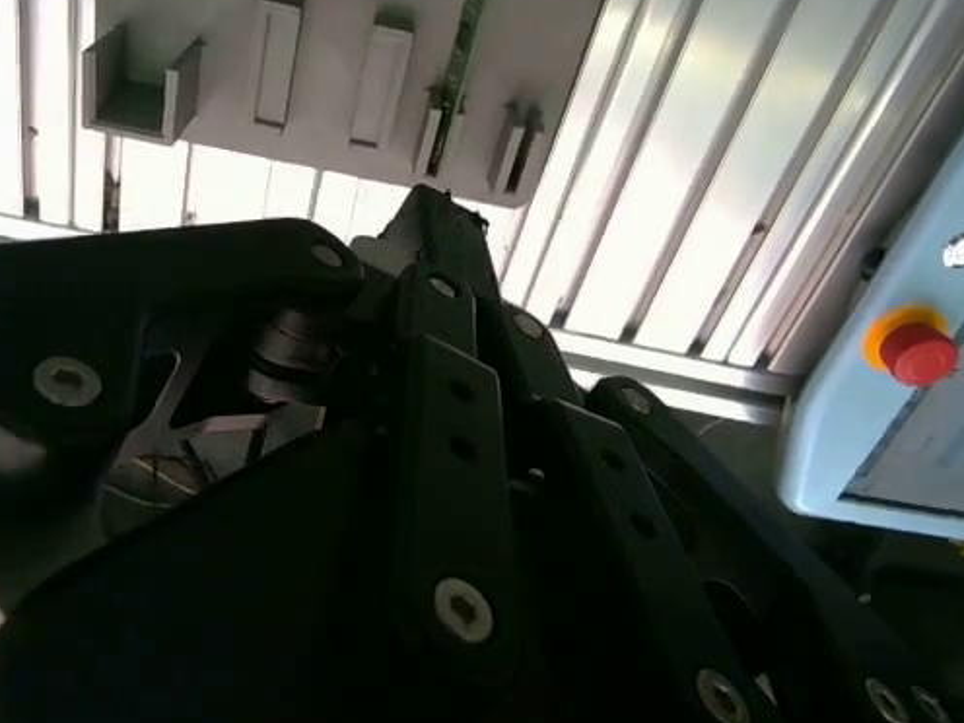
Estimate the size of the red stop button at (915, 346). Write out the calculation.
Actual size ≈ 3.0 cm
Endpoints: (902, 327), (938, 381)
Size in the image = √((938 − 902)² + (381 − 327)²) = 65 px
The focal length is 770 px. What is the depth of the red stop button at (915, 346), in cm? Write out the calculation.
Depth = focal length × actual size ÷ size in the image = 770 × 3.0 ÷ 65 = 35.5 cm
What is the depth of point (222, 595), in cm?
6.5
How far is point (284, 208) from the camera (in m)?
0.383
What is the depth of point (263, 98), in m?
0.336
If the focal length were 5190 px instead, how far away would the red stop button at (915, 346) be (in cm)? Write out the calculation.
Depth = focal length × actual size ÷ size in the image = 5190 × 3.0 ÷ 65 = 239.5 cm
